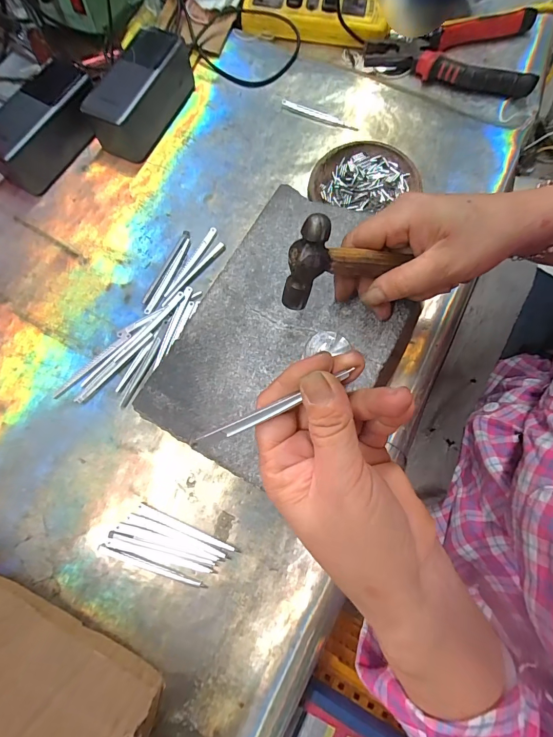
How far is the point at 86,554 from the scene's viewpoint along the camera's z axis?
0.980ft

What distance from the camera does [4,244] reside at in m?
0.374

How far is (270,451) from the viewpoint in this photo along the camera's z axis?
188 mm

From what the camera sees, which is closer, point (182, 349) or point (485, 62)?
point (182, 349)

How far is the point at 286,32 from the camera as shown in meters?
0.439

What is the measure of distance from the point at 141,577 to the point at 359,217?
35.3 centimetres

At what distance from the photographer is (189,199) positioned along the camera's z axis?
38.7 cm

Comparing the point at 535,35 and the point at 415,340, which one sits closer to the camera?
the point at 415,340

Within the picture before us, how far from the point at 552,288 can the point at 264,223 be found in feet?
1.154

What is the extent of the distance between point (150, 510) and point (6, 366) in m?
0.195

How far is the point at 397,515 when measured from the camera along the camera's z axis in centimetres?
16.6

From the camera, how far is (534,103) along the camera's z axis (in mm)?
429

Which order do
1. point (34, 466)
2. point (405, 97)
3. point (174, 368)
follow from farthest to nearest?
point (405, 97) → point (34, 466) → point (174, 368)

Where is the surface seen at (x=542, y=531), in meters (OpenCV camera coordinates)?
(0.142, 0.087, 0.192)

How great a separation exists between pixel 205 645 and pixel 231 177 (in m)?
0.441

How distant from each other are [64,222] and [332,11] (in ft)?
1.285

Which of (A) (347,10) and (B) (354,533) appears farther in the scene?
(A) (347,10)

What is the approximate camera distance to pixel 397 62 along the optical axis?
0.429 metres

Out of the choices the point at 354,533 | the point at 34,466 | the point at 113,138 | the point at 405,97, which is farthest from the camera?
the point at 405,97

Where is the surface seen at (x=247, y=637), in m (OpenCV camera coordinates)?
(-0.023, 0.210, 0.282)

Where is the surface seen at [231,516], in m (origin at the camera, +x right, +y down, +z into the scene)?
(-0.039, 0.127, 0.308)

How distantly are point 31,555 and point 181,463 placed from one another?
0.140 metres

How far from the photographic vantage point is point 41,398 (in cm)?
33.3
